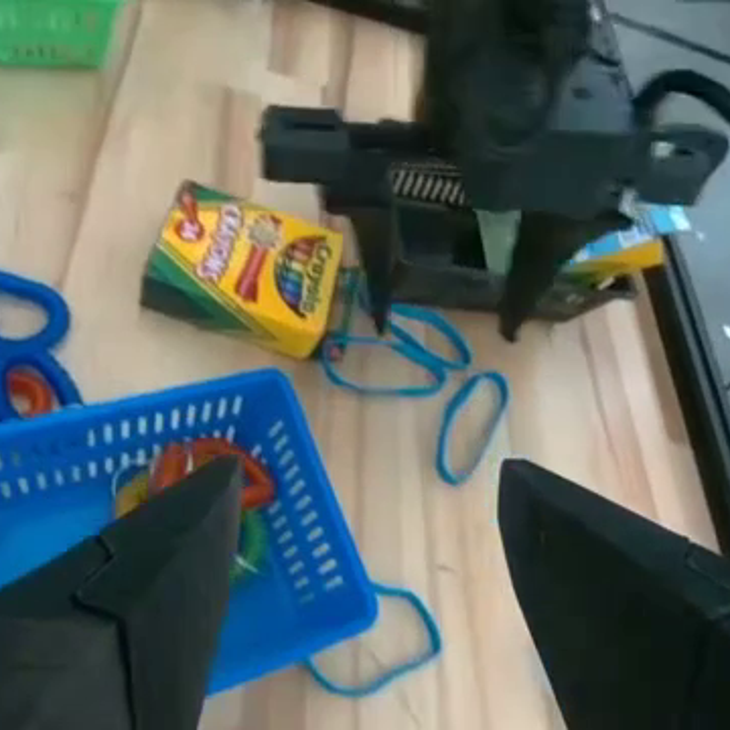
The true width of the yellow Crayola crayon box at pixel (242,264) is 0.09 meters.
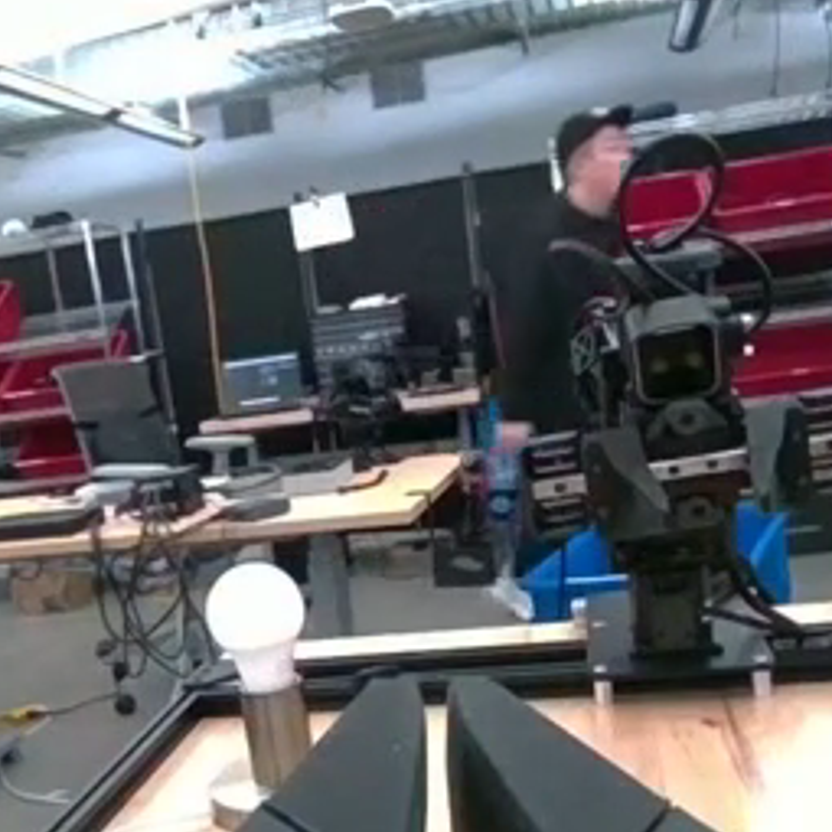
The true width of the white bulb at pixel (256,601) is 0.05 meters.
